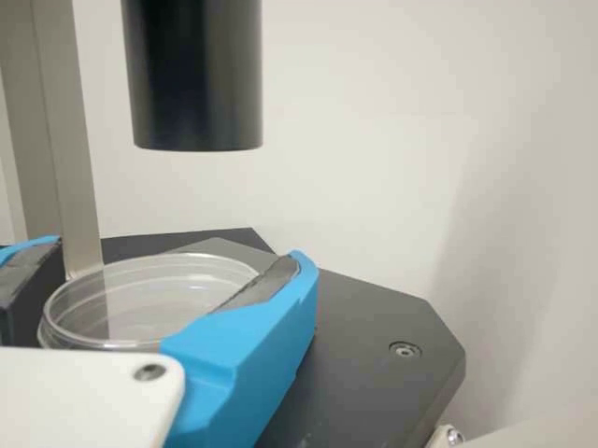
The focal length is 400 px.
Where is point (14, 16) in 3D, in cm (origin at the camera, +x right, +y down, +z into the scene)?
(-14.0, -10.2, 20.1)

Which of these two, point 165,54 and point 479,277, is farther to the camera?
point 479,277

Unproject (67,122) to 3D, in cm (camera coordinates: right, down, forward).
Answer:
(-13.1, -5.7, 23.2)

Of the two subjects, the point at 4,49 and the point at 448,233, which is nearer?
the point at 4,49

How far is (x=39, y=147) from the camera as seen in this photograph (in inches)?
8.84

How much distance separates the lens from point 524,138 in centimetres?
26.2

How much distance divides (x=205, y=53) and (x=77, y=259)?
0.121 m

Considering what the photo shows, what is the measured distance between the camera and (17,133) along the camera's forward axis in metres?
0.215

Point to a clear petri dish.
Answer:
(141, 299)

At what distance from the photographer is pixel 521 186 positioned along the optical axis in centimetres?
26.5

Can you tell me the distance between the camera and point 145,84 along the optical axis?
0.122 metres

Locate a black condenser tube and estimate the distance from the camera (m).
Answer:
(192, 76), 0.120 m

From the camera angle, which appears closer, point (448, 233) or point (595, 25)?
point (595, 25)

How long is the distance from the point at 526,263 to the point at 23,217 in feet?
0.995

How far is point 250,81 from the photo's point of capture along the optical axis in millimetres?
131

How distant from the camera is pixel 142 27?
11.8 cm

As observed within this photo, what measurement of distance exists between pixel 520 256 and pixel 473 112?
10.5cm

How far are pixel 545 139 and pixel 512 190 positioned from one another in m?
0.037

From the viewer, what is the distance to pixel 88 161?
246 millimetres
